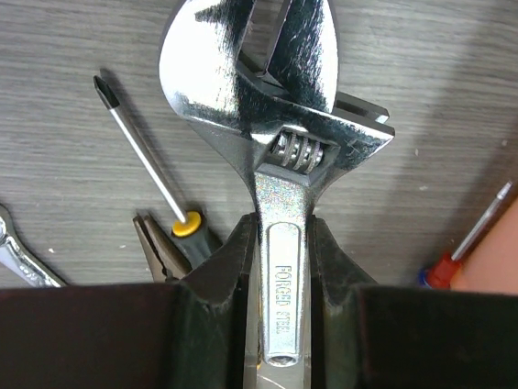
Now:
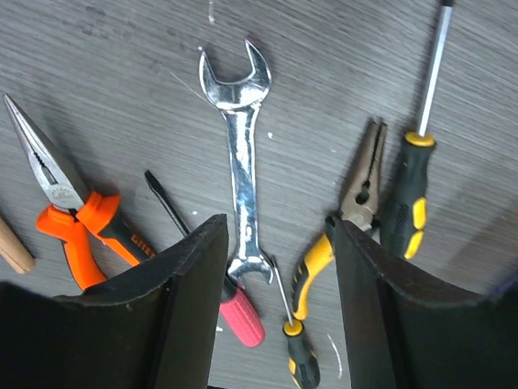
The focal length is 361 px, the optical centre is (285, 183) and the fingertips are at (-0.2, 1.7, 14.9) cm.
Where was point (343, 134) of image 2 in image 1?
[119, 232]
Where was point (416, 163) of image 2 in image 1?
[192, 251]
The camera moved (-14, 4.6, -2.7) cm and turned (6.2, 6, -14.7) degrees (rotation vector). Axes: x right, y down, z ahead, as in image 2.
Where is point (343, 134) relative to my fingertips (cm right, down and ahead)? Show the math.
Same point in image 1: (119, 232)
Lens distortion: small
With the camera's turn undone = (119, 232) rotated by (-6.2, -6, 14.7) degrees = (55, 224)
Parallax in x = 55 - 343 = -288 px
Pixels from centre = 55 - 285 = -230 px
Depth = (focal length * move right - pixels from centre * move ahead) / parallax = (361 * (-14) - (-230) * (-2.7)) / (-288) = (-5054 - 621) / (-288) = -5675 / (-288) = 19.7 cm
Right of the camera = (x - centre x) * depth / focal length = (343 - 285) * 19.7 / 361 = 3.2 cm
Down from the camera = (y - centre y) * depth / focal length = (134 - 183) * 19.7 / 361 = -2.7 cm
Offset = (right, down, depth) - fingertips = (3.2, -2.7, 19.7) - (-0.2, 1.7, 14.9) = (3.4, -4.4, 4.8) cm
Would the fingertips close on that exact spot? no
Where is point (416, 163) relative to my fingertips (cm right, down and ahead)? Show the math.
Same point in image 1: (192, 251)
Lens distortion: small
With the camera's turn undone = (192, 251) rotated by (-6.2, -6, 14.7) degrees = (128, 263)
Parallax in x = 128 - 416 = -288 px
Pixels from centre = 128 - 285 = -157 px
Depth = (focal length * move right - pixels from centre * move ahead) / parallax = (361 * (-14) - (-157) * (-2.7)) / (-288) = (-5054 - 423.9) / (-288) = -5477.9 / (-288) = 19.0 cm
Right of the camera = (x - centre x) * depth / focal length = (416 - 285) * 19.0 / 361 = 6.9 cm
Down from the camera = (y - centre y) * depth / focal length = (163 - 183) * 19.0 / 361 = -1.1 cm
Offset = (right, down, depth) - fingertips = (6.9, -1.1, 19.0) - (-0.2, 1.7, 14.9) = (7.1, -2.8, 4.1) cm
Would the fingertips close on that exact spot? no
